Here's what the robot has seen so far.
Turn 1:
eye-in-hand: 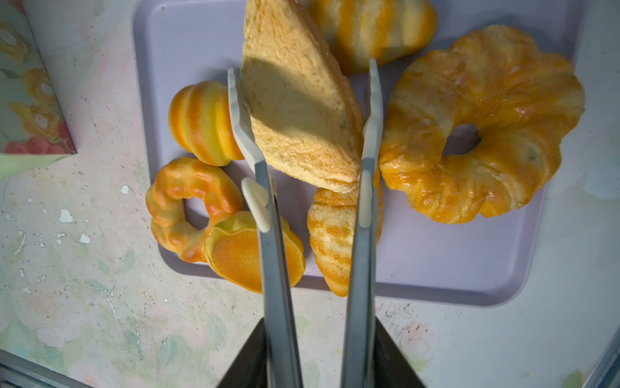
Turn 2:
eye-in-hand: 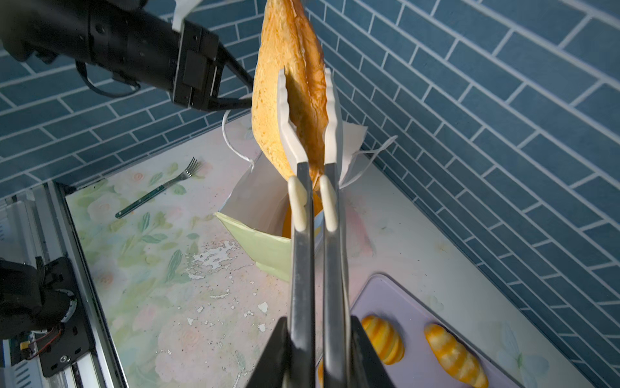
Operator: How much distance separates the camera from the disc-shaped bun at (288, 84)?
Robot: 15.0 centimeters
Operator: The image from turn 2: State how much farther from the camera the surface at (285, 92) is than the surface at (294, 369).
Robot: 7.4 centimeters
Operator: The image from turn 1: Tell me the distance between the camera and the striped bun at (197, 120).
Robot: 18.4 centimeters
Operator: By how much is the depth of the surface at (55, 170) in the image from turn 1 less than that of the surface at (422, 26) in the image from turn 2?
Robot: 14.5 centimeters
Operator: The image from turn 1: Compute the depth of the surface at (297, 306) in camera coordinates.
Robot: 25.5 centimeters
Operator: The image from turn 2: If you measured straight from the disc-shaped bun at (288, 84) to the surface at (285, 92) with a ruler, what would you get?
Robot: 1.2 centimeters
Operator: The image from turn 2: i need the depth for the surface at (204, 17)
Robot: 49.6 centimeters
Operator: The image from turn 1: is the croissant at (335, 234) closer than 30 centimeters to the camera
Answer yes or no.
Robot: yes
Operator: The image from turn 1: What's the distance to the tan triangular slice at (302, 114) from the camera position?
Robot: 14.2 centimeters
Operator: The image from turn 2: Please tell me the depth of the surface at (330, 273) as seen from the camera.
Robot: 8.3 centimeters
